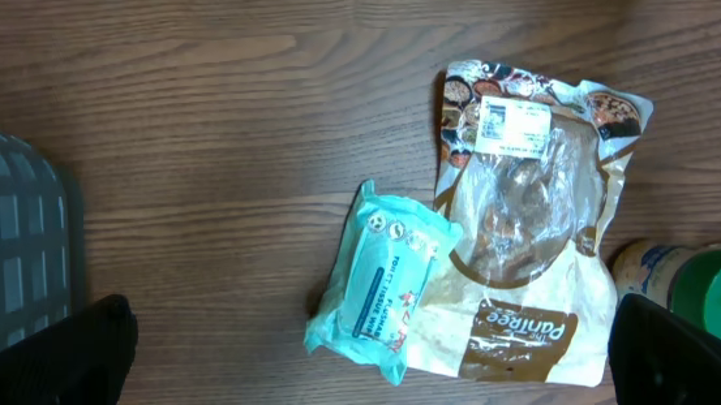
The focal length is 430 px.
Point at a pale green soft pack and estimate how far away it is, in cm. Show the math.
Location: (400, 237)
Edge pixels: (350, 357), (415, 200)
Apparent size = sqrt((415 - 350)^2 + (357 - 200)^2) = 170 px
True size: about 11.6 cm
Depth = focal length * true size / apparent size = 430 * 11.6 / 170 = 29.3 cm
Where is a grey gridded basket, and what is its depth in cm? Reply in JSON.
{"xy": [0, 280], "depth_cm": 20.4}
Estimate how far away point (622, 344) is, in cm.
8.8
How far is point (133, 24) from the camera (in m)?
0.32
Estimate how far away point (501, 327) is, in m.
0.29
